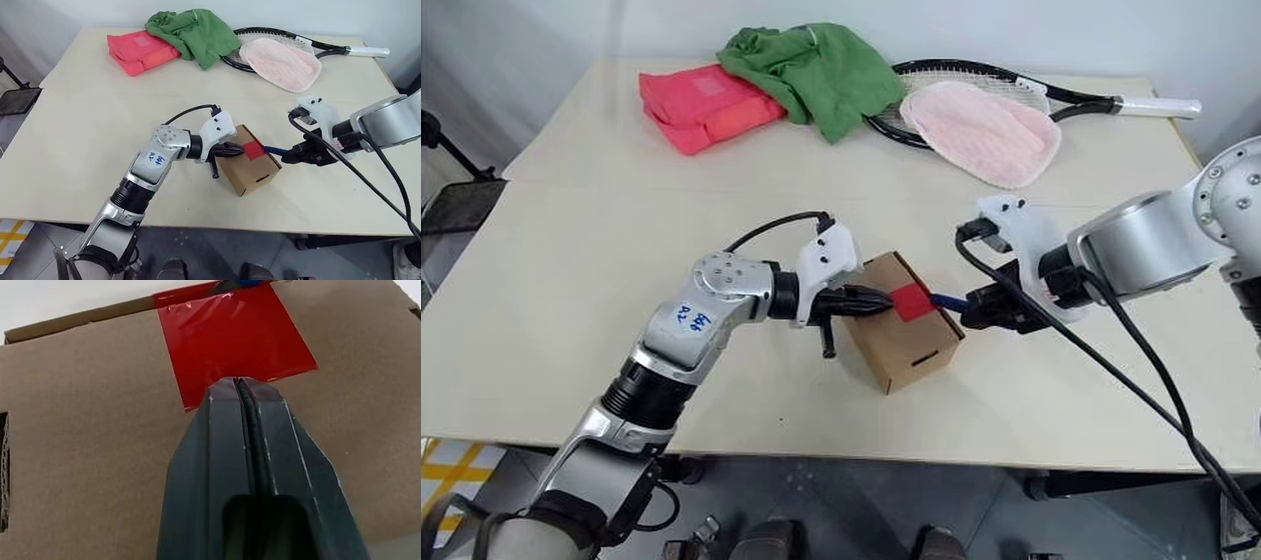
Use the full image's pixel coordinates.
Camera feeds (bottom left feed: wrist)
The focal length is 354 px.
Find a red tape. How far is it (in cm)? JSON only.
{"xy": [232, 340], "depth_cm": 13.1}
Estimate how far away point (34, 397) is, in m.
0.12
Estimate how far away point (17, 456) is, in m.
0.10
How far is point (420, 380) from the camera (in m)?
0.12
